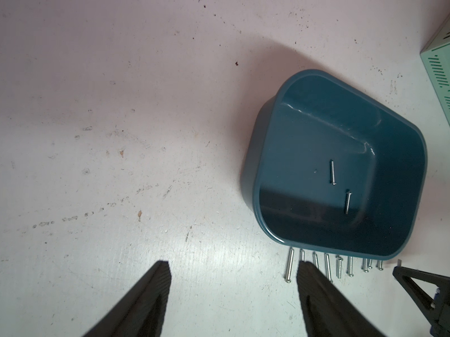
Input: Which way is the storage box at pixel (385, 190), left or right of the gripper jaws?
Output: Right.
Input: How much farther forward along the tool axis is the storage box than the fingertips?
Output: Roughly 7.0 in.
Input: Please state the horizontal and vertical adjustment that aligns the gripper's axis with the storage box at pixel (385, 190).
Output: Right: 9.2 in / down: 2.9 in.
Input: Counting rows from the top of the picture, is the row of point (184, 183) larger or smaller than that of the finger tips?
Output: Smaller.
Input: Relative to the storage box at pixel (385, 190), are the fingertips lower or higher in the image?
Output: Lower.
